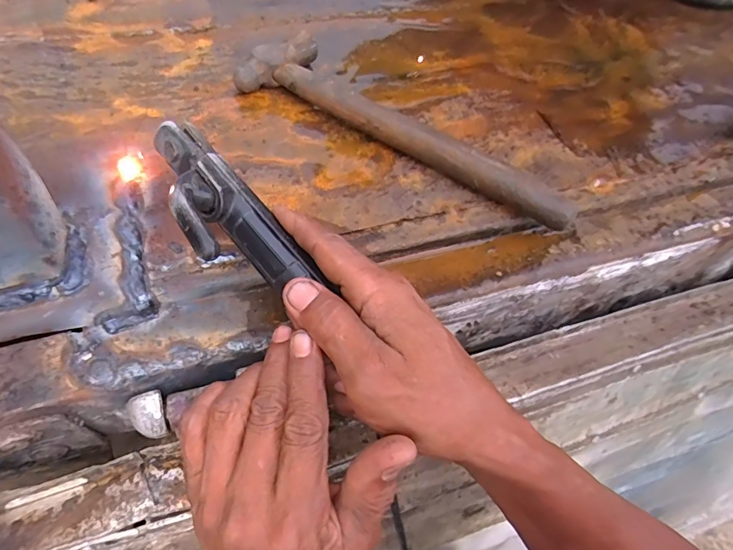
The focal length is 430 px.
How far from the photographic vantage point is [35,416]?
223mm

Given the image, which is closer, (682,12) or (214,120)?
(214,120)

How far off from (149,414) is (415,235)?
0.686 ft

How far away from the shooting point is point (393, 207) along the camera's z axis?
32.1 centimetres

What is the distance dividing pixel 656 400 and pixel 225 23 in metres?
0.538

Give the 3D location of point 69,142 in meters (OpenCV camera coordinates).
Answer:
(-0.224, -0.100, 0.302)

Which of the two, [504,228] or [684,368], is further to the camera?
[684,368]

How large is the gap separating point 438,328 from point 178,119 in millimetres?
283

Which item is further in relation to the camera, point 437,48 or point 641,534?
point 437,48

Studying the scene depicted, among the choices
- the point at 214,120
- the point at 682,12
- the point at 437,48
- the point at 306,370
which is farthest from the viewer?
the point at 682,12

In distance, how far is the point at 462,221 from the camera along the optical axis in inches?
12.85

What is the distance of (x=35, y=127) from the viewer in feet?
1.020

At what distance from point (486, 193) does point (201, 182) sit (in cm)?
20.5

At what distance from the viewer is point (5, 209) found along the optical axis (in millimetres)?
182

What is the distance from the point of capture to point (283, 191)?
1.034 ft

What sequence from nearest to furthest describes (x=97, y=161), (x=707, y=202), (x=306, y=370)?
1. (x=306, y=370)
2. (x=97, y=161)
3. (x=707, y=202)

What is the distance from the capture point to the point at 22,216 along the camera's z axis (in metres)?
0.193

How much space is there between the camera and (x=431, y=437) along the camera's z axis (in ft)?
0.648

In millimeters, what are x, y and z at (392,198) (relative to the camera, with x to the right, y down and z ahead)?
(18, -57, 325)

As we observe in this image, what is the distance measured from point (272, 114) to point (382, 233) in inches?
5.99

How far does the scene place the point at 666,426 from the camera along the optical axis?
45.5 cm

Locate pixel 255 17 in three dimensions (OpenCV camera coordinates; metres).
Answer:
(-0.118, -0.272, 0.444)

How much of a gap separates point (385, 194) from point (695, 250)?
261 mm
